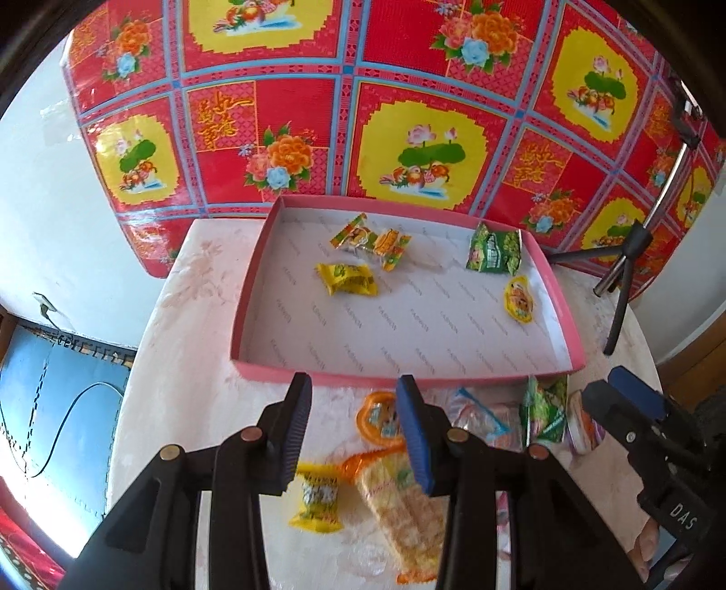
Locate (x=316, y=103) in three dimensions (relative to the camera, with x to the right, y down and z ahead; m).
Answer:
(-0.027, -0.163, 0.176)

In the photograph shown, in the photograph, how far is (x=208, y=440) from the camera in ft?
0.487

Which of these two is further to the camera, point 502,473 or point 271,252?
point 271,252

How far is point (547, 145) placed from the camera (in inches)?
6.96

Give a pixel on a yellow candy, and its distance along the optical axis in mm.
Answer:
[347, 279], 212 mm

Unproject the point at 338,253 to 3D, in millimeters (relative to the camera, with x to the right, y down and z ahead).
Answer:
(-11, -50, 247)

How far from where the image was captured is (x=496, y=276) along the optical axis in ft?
0.844

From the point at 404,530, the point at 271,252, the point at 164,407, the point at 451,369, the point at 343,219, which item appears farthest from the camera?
the point at 343,219

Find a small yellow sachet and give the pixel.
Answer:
[316,499]

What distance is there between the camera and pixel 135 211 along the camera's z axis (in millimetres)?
245

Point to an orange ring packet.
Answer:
[377, 418]

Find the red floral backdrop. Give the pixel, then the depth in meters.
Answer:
[318, 114], 0.184 meters

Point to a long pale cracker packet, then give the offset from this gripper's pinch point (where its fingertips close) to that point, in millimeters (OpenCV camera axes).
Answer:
[404, 508], offset (29, 75, -9)

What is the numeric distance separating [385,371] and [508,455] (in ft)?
0.421

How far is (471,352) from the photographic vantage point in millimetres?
206

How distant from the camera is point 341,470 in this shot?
13.9 cm

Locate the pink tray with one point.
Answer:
(408,333)

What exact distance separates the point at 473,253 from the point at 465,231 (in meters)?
0.034

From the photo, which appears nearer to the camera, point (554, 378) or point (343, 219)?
point (554, 378)

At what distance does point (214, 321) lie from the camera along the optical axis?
0.197 m

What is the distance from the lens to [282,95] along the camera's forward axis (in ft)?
0.552

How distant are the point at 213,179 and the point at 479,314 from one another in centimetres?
28.3

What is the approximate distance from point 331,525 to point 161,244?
1.169 feet
